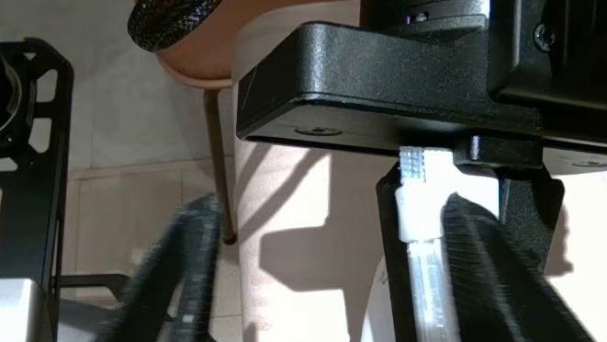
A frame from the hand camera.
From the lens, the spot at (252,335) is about 278 millimeters away.
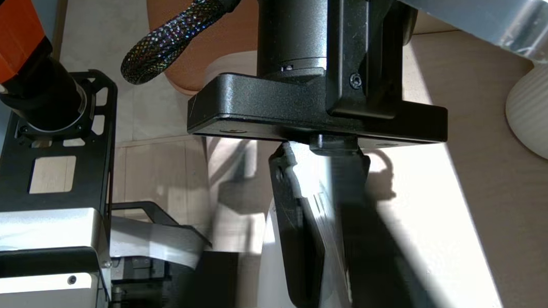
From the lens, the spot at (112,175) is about 504 millimeters away.
